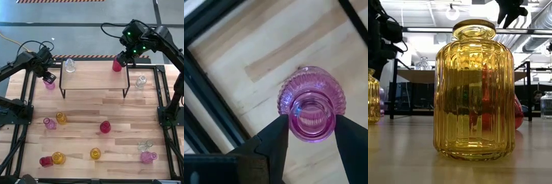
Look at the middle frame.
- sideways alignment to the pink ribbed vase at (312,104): 2 mm to the left
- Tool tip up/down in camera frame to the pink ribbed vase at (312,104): Up
